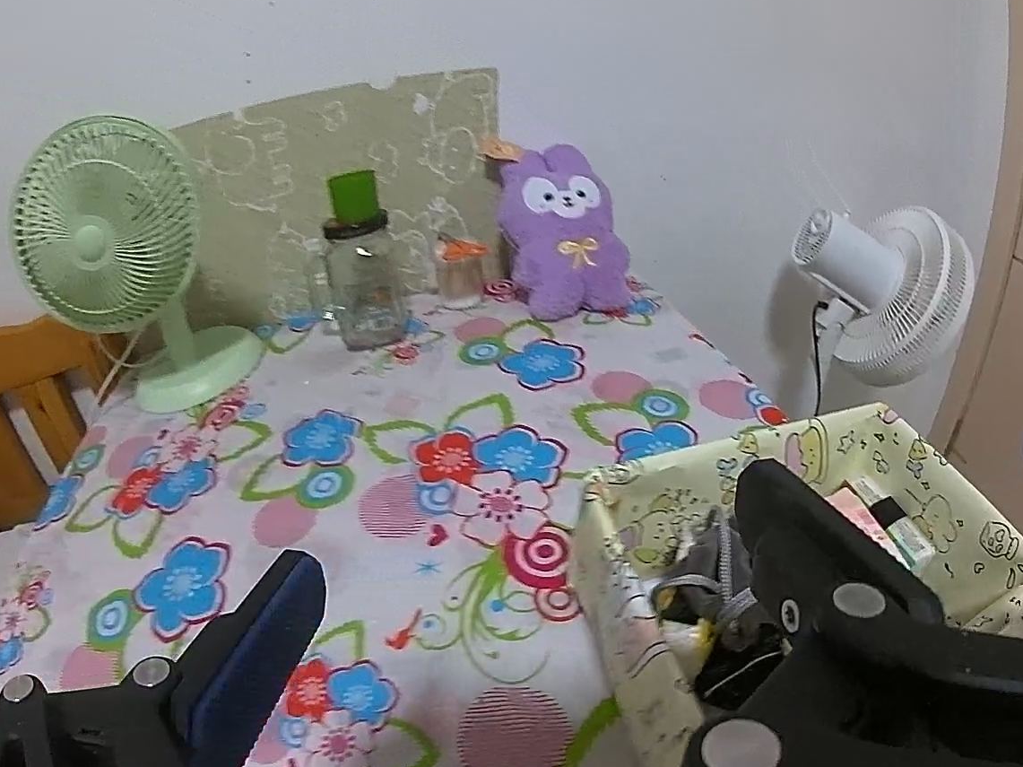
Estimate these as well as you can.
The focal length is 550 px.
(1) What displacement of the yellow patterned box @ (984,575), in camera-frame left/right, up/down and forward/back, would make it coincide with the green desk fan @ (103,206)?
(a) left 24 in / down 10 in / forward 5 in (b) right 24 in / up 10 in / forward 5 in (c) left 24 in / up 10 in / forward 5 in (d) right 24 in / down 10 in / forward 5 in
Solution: c
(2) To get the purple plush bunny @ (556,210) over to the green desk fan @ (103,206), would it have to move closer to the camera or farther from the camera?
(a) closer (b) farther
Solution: a
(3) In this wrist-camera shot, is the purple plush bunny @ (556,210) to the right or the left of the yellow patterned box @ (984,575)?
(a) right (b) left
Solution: b
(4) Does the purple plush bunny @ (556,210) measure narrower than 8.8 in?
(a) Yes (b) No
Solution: a
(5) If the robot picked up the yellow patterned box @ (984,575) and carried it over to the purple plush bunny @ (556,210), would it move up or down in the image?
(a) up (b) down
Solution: a
